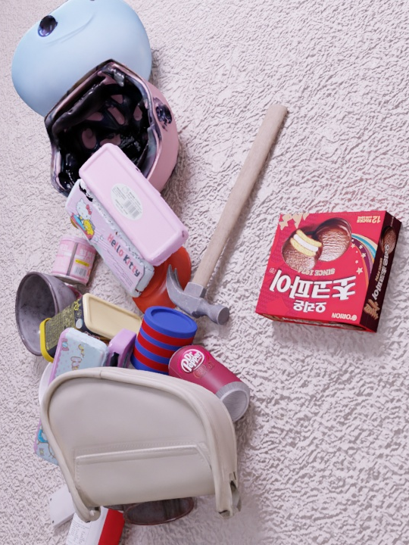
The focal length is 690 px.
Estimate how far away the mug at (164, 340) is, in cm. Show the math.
Opposite edges: (174, 309), (152, 371)
Physical size: about 9.3 cm
Size in the image = sqrt((174 - 152)^2 + (371 - 309)^2) = 66 px
Depth = focal length * physical size / size in the image = 690 * 9.3 / 66 = 97.2 cm
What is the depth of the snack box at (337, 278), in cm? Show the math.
Opposite edges: (265, 270), (391, 270)
Physical size: about 15.1 cm
Size in the image = 391 - 265 = 126 px
Depth = focal length * physical size / size in the image = 690 * 15.1 / 126 = 82.7 cm
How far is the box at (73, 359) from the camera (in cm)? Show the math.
Opposite edges: (100, 340), (49, 462)
Physical size: about 18.8 cm
Size in the image = sqrt((100 - 49)^2 + (462 - 340)^2) = 132 px
Depth = focal length * physical size / size in the image = 690 * 18.8 / 132 = 98.3 cm
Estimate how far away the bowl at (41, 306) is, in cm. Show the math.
Opposite edges: (62, 281), (23, 345)
Physical size: about 12.9 cm
Size in the image = sqrt((62 - 23)^2 + (345 - 281)^2) = 75 px
Depth = focal length * physical size / size in the image = 690 * 12.9 / 75 = 118.7 cm
